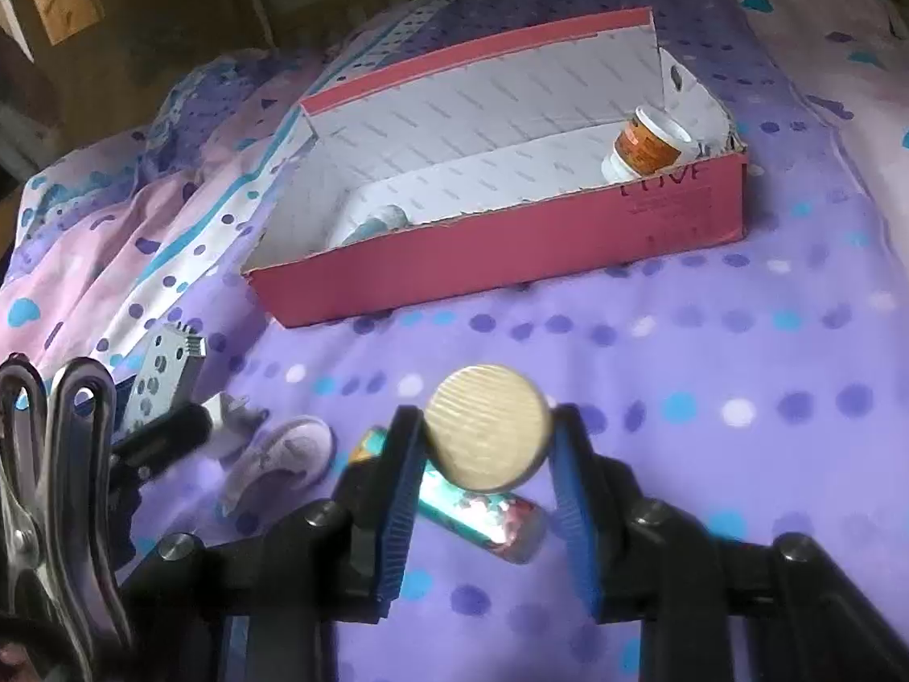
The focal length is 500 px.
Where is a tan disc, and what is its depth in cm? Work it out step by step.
Location: (487, 417)
Opposite edges: (430, 439), (550, 416)
Size in pixels = sqrt((550 - 430)^2 + (439 - 416)^2) = 122 px
Actual size ≈ 2.8 cm
Distance from the camera = focal length * actual size / size in pixels = 500 * 2.8 / 122 = 11.5 cm
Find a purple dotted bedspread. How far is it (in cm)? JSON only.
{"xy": [764, 381], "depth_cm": 15.0}
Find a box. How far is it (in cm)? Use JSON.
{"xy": [487, 137], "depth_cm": 37.1}
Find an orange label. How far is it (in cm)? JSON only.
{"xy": [643, 152], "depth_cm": 23.2}
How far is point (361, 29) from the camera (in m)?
0.872
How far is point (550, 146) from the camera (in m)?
0.350
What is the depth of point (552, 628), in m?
0.122
